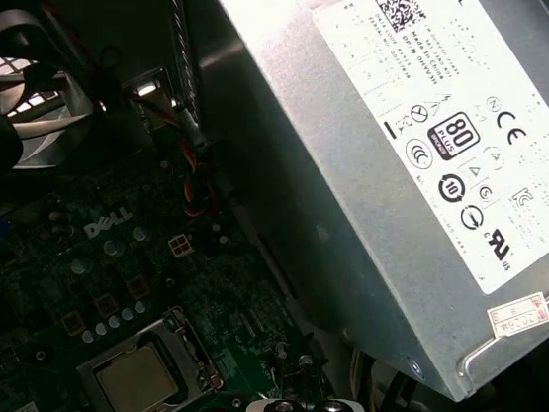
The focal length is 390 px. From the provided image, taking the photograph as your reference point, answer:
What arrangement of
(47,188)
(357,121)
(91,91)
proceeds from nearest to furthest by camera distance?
(357,121) < (91,91) < (47,188)

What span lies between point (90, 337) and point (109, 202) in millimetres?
73

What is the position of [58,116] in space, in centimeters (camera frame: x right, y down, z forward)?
(-9.1, -3.8, 16.6)

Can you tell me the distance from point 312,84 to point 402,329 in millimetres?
62

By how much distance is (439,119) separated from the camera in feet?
0.313

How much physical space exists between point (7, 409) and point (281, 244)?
165mm

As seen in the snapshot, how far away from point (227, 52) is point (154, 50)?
0.282ft

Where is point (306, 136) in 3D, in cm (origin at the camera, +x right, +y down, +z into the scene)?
(0.7, -1.6, 9.2)

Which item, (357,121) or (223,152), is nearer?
(357,121)

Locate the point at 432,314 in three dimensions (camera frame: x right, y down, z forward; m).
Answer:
(0.036, 0.025, 0.087)

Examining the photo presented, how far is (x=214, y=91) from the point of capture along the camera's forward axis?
0.510 feet

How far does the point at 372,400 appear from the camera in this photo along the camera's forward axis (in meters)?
0.212

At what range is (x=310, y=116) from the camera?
0.092 meters

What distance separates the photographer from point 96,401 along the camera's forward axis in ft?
0.654

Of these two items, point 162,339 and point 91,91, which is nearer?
point 91,91

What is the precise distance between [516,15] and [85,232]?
214mm

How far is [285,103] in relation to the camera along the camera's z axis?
0.304 feet

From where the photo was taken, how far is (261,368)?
0.216 metres

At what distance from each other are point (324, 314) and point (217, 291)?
6.9 centimetres

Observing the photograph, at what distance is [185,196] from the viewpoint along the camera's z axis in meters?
0.226

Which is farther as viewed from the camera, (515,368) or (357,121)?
(515,368)

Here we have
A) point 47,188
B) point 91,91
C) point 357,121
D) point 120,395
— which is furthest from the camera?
point 120,395

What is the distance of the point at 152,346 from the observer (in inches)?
8.09
